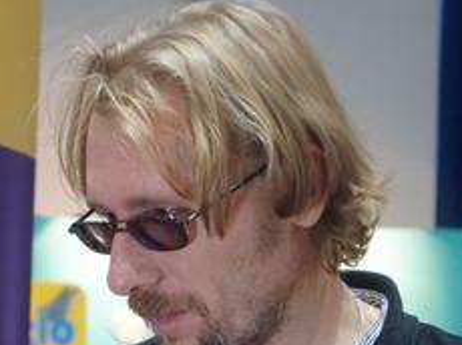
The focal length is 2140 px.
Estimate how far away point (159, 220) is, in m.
1.54
